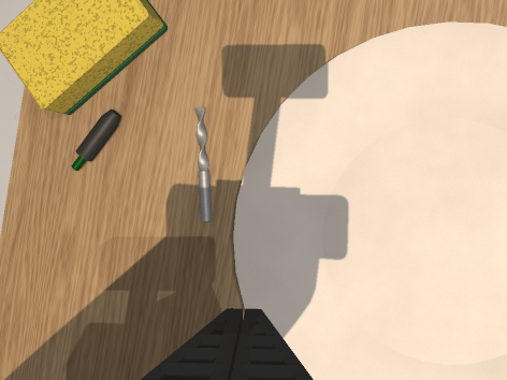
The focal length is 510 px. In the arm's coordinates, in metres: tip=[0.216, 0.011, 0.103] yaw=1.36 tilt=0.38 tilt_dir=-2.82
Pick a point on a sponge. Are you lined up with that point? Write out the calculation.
Sponge: at (80, 32)
Where the gripper would land: (321, 250)
Error right in the picture ≈ -0.147 m
Error up in the picture ≈ 0.127 m
Picture right, in the arm's axes = (cos(yaw), sin(yaw)) = (cos(1.36), sin(1.36)) = (0.209, 0.978)
Picture up, in the arm's axes = (-sin(yaw), cos(yaw)) = (-0.978, 0.209)
Move = error right × picture right + error up × picture up = -0.147 × (0.209, 0.978) + 0.127 × (-0.978, 0.209) = (-0.155, -0.117) m
New position = tip + move = (0.216, 0.011) + (-0.155, -0.117) = (0.061, -0.106) m
Distance to move = √((-0.155)² + (-0.117)²) = 0.194 m
Lined up (within 0.02 m)? 0.194 ≥ 0.02, so no
